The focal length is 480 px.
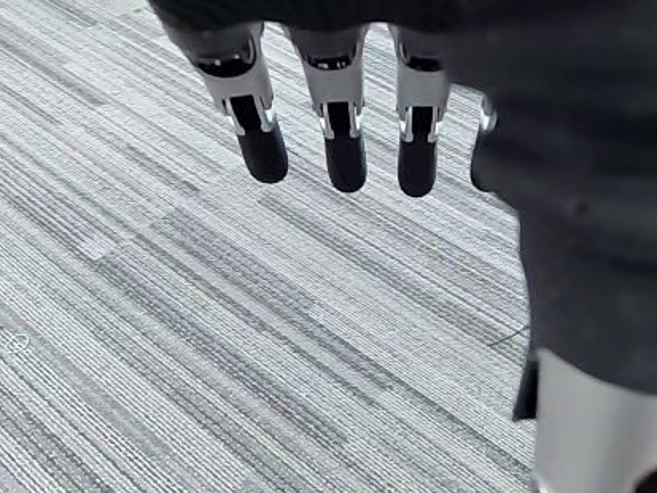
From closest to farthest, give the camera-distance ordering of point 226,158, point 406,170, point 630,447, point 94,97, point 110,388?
point 630,447 < point 406,170 < point 110,388 < point 226,158 < point 94,97

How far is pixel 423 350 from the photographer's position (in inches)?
22.02

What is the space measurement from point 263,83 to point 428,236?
55.8 cm

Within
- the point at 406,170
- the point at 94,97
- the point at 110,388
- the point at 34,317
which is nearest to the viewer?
the point at 406,170

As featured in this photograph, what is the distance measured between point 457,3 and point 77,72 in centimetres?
100.6

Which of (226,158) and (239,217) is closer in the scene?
(239,217)

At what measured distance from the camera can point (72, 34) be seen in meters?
1.000

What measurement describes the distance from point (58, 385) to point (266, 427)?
21.6 cm

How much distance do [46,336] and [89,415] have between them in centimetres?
11.4

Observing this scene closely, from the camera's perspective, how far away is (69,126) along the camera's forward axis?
0.825 meters

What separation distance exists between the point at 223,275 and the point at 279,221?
11.4 cm

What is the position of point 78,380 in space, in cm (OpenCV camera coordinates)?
(-25.3, 14.0, 53.9)

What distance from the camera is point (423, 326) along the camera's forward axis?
58.0cm

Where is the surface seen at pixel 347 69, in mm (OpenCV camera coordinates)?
(6, -52, 147)

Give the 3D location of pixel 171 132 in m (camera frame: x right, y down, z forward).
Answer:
(-0.240, -0.176, 0.822)

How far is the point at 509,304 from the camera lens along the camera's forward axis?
1.975 feet

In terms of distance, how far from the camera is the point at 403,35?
0.123 m

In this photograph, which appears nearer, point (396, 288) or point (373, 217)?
point (396, 288)

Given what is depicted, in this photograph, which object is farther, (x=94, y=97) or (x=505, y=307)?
(x=94, y=97)

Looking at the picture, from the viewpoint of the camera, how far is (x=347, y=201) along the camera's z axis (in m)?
0.726

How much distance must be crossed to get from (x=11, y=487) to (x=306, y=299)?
1.072ft

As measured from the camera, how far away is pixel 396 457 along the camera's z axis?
47.8 cm

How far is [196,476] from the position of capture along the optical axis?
472mm
